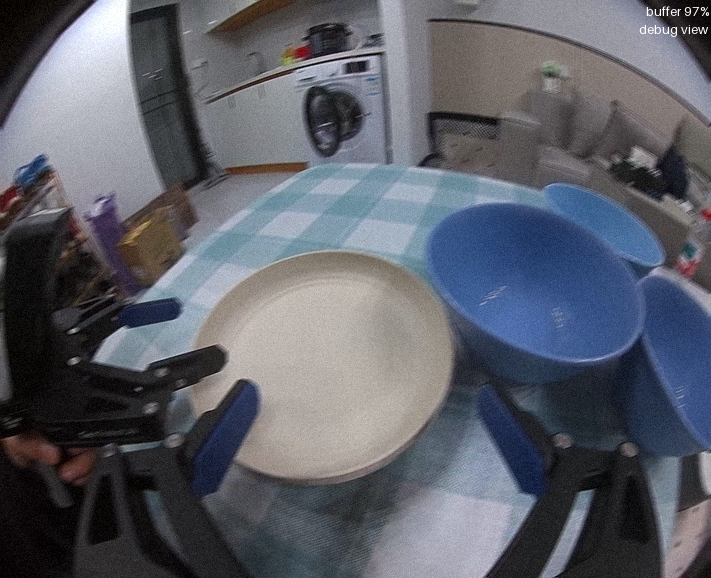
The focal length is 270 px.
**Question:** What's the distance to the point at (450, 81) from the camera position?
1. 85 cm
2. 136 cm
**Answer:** 2

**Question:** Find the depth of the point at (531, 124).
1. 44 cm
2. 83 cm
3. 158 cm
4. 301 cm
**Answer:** 2

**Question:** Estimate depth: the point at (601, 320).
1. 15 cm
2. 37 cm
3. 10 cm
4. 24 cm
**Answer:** 1

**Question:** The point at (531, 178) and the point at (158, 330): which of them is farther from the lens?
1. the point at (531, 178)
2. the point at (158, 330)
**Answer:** 1

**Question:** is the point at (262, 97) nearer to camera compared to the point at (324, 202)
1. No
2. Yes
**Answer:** 1

